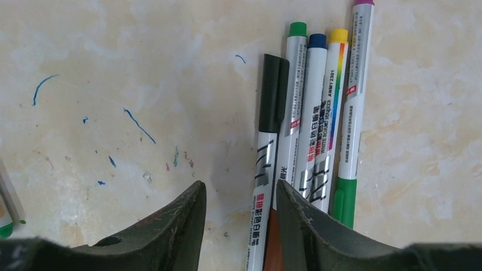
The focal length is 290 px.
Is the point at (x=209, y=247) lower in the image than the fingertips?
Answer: Yes.
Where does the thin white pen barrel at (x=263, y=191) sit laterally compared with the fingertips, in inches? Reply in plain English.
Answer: Compared with the fingertips, the thin white pen barrel at (x=263, y=191) sits off to the side by 0.5 inches to the right.
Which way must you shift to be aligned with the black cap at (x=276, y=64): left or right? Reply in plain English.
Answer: Measured against the claw, the black cap at (x=276, y=64) lies right.
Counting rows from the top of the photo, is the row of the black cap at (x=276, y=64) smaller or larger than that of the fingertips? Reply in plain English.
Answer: The row number is smaller for the black cap at (x=276, y=64).
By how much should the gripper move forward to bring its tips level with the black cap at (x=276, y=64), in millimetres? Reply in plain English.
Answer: The fingertips would come level with the black cap at (x=276, y=64) after a forward move of 47 millimetres.
